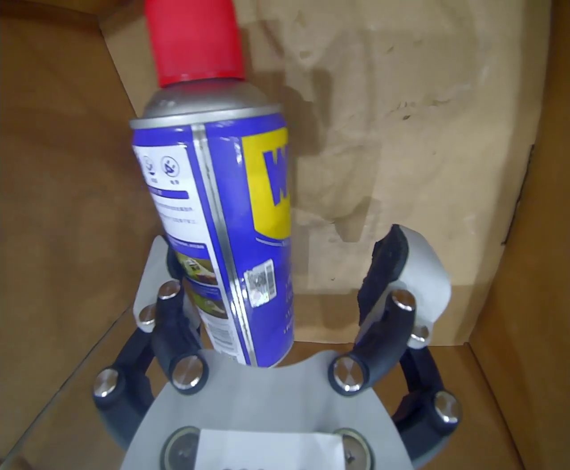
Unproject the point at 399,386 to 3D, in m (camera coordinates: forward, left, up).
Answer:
(0.168, -0.103, -0.134)

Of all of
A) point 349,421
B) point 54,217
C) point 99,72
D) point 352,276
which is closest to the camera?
point 349,421

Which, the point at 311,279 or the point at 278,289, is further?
the point at 311,279

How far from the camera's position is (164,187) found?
0.07m

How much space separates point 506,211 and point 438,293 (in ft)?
0.33

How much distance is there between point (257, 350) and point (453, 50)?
17.3 cm

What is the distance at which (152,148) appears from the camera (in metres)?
0.06

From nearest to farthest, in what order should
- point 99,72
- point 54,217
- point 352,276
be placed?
point 54,217 → point 99,72 → point 352,276

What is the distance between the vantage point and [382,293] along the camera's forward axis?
8.0 centimetres

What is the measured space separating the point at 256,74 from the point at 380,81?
0.06 metres

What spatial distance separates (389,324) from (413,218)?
0.09 metres

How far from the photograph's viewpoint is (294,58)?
0.10 m

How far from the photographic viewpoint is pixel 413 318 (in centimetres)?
6.8

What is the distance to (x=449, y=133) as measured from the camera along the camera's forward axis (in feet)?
0.34

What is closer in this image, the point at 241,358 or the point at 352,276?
the point at 241,358

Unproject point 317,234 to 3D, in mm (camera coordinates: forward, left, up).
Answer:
(147, -27, -5)

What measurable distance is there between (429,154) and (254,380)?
13.1 centimetres

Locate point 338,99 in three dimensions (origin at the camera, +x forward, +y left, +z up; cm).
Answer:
(10.4, -3.1, 6.5)

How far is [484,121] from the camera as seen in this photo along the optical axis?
0.315 feet

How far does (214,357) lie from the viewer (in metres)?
0.06

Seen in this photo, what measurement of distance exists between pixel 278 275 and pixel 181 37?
0.305 ft

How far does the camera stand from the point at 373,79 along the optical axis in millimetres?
97

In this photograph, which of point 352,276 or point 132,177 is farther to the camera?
point 352,276
